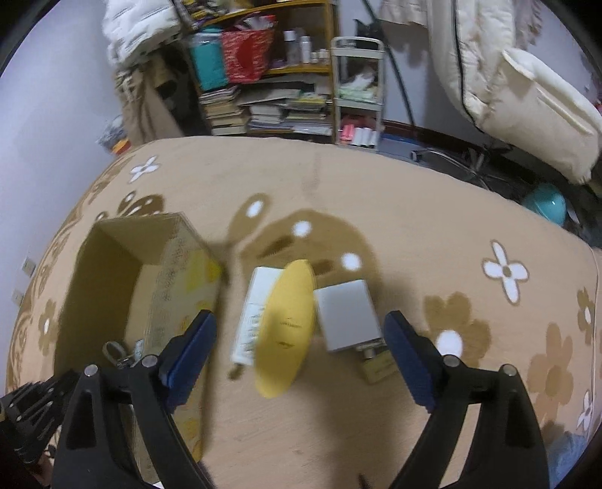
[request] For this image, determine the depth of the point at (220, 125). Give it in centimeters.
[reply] 105.2 cm
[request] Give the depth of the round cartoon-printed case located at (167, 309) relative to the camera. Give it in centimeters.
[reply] Not in frame
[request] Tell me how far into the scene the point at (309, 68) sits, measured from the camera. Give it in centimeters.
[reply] 74.9 cm
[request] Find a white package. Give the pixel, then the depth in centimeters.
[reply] (252, 316), 22.5 cm
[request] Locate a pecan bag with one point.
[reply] Not found
